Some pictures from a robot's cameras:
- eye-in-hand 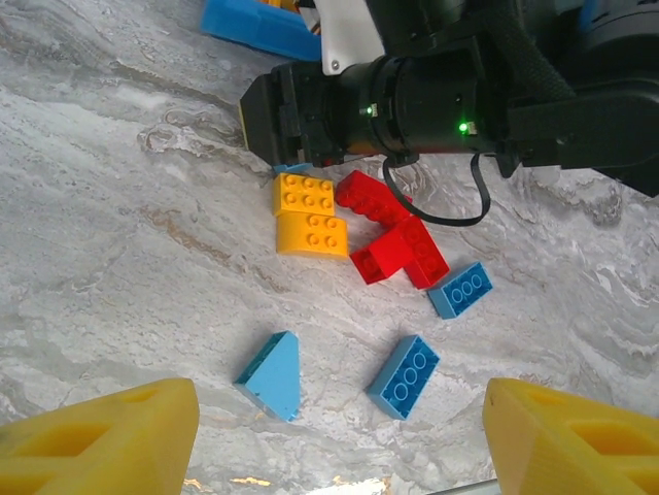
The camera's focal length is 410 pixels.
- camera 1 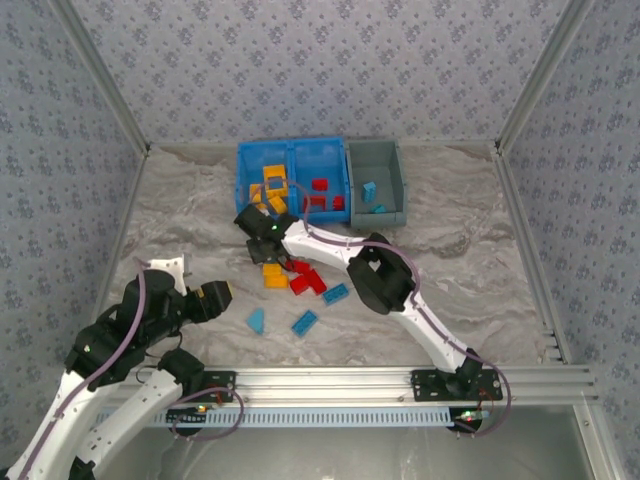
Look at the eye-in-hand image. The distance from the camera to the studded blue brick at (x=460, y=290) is thirty-eight centimetres.
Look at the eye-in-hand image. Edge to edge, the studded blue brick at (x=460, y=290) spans four centimetres.
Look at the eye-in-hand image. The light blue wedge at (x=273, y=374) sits twenty-seven centimetres from the camera.
